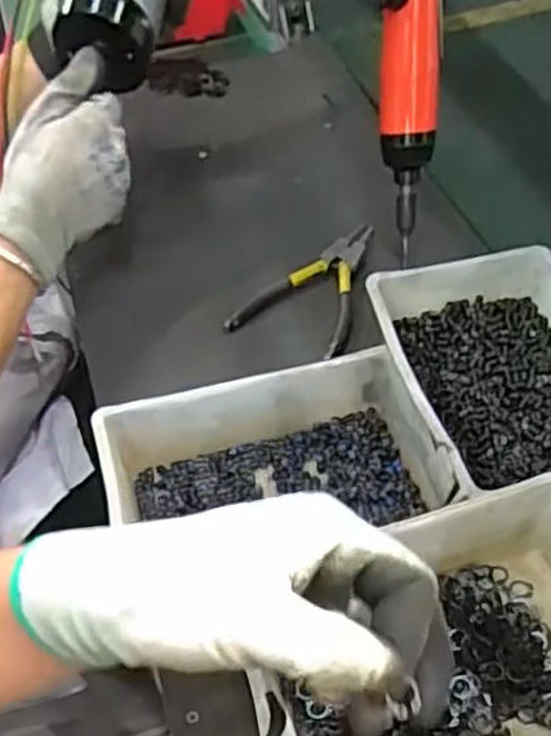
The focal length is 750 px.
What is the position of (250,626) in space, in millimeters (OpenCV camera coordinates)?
(-8, 86, 238)

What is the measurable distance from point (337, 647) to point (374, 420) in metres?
0.31

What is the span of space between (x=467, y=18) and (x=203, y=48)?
0.33 meters

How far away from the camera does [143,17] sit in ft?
2.04

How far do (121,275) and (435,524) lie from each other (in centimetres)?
39.3

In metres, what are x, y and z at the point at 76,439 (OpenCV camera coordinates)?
(-0.192, 0.073, 0.727)

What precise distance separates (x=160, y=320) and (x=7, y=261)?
0.13m

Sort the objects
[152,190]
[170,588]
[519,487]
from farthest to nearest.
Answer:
[152,190] → [519,487] → [170,588]

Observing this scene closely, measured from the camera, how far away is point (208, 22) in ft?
3.44

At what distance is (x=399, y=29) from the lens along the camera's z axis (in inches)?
24.02

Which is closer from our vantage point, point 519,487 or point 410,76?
point 519,487

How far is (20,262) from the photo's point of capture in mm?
567

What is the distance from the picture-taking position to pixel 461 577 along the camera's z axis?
1.419ft

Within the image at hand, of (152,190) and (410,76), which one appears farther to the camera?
(152,190)

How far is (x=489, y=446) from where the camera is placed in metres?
0.50

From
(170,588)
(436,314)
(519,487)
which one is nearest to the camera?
(170,588)

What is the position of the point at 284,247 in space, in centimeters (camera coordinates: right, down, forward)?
(0.7, -9.4, 69.2)

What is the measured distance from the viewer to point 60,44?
0.62 metres

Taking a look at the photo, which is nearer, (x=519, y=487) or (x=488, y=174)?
(x=519, y=487)

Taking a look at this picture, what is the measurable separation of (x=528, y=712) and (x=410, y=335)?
0.29m

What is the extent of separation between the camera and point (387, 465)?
505mm

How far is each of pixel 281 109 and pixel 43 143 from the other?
0.41 metres

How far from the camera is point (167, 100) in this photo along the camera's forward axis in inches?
36.52
